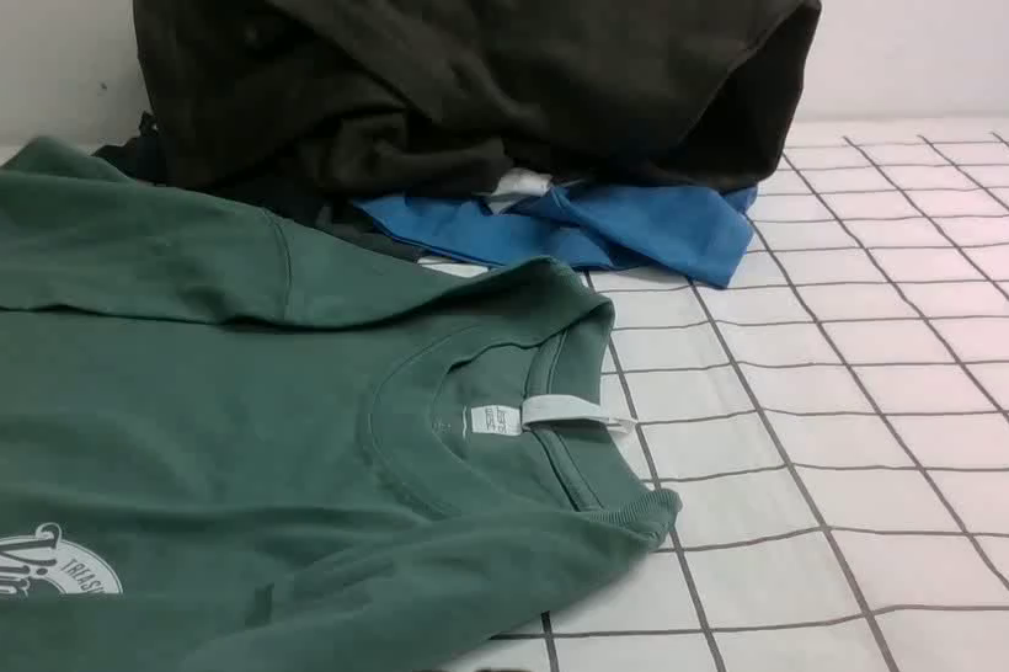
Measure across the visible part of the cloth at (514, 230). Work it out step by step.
Real size ≈ 18.9 cm
Opposite edges: (380, 226), (750, 238)
Size in the image = √((750 - 380)² + (238 - 226)²) = 370 px
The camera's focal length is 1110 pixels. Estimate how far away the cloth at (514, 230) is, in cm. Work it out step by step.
Depth = focal length × real size / size in the image = 1110 × 18.9 / 370 = 56.7 cm
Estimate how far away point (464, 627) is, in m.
0.33
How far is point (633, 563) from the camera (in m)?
0.36
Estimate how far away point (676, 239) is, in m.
0.56
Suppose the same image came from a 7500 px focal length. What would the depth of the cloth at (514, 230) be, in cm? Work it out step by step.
Depth = focal length × real size / size in the image = 7500 × 18.9 / 370 = 383.1 cm
